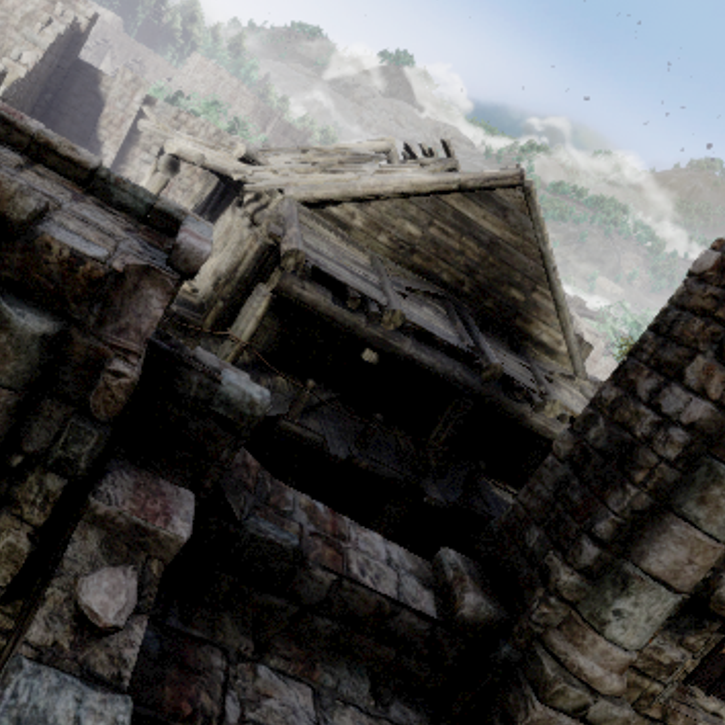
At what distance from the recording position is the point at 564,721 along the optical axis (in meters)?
6.62

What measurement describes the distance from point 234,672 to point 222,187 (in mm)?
17322

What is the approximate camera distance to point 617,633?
6.61m

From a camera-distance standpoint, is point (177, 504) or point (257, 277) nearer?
point (177, 504)

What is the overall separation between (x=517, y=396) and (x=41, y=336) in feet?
36.3

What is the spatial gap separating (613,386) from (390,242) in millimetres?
7620

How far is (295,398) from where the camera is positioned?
39.2ft

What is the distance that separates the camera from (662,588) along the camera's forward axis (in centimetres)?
654

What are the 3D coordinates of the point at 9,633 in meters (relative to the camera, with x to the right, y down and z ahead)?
(-2.57, 1.94, 4.61)

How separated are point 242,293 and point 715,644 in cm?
912

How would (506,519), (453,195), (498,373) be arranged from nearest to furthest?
(506,519) → (498,373) → (453,195)

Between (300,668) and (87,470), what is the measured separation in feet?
10.1

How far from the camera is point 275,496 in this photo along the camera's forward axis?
6681 mm

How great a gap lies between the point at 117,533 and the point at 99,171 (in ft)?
9.91

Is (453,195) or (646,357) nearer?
(646,357)

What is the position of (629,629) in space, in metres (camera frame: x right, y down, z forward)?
(2.39, 2.41, 6.61)

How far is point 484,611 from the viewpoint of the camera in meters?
6.91

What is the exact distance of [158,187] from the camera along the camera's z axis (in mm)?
16249

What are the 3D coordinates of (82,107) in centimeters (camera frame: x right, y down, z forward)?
(-1197, -1092, 2585)

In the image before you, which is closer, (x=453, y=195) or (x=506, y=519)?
(x=506, y=519)

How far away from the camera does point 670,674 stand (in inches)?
303

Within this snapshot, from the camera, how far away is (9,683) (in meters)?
3.47

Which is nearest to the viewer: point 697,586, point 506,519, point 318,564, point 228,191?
point 318,564
